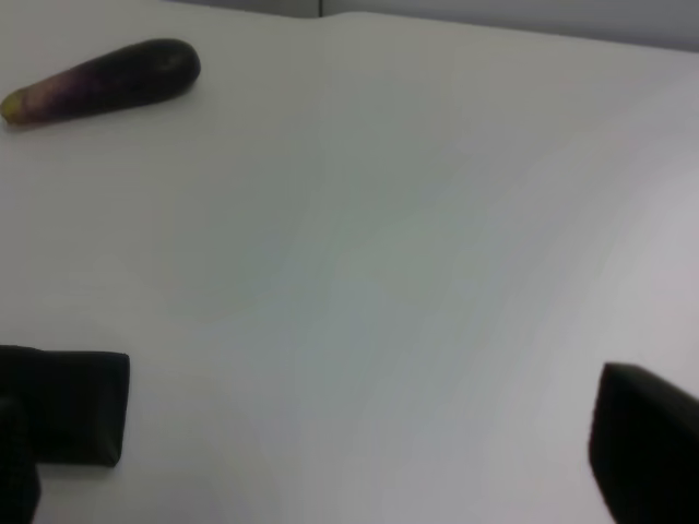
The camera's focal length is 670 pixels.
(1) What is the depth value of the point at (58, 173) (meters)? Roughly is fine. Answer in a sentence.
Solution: The depth of the point at (58, 173) is 0.49 meters.
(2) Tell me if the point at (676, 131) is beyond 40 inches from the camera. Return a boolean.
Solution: false
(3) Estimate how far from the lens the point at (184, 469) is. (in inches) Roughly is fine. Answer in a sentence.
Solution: The range from the camera to the point at (184, 469) is 15 inches.
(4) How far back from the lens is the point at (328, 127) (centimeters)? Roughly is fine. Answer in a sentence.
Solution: In camera coordinates, the point at (328, 127) has a depth of 52 centimeters.
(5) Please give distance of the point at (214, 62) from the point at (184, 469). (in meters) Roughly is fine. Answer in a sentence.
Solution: The real-world distance between the point at (214, 62) and the point at (184, 469) is approximately 0.35 meters.
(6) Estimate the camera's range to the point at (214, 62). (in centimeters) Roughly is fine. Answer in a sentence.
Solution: The point at (214, 62) is at a depth of 56 centimeters.
